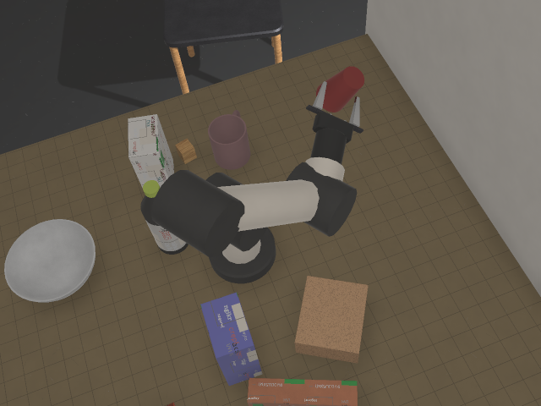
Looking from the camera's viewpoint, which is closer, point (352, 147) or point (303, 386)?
point (303, 386)

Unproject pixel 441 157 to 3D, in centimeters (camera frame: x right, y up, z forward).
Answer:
(37.5, 9.9, 138.5)

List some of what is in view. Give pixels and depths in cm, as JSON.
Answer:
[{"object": "box", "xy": [331, 319], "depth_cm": 114.9}]

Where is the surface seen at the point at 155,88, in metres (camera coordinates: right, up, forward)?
(-0.508, 0.504, 2.778)

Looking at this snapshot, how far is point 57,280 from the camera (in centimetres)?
129.3

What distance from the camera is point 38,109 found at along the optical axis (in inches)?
108.79

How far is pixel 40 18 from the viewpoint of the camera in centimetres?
307.1

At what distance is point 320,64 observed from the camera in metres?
1.55

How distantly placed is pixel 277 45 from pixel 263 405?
5.033 feet

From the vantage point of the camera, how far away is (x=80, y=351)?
121.4 centimetres

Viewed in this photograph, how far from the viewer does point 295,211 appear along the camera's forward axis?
1.13 meters

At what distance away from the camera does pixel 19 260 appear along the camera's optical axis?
128.8cm

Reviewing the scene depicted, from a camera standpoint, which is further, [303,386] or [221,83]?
[221,83]

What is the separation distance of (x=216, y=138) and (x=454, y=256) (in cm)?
57.0

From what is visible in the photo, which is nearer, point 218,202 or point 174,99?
point 218,202

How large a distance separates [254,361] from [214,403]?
127 mm

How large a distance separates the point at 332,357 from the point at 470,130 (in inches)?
20.35

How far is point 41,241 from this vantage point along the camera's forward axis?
1316 millimetres
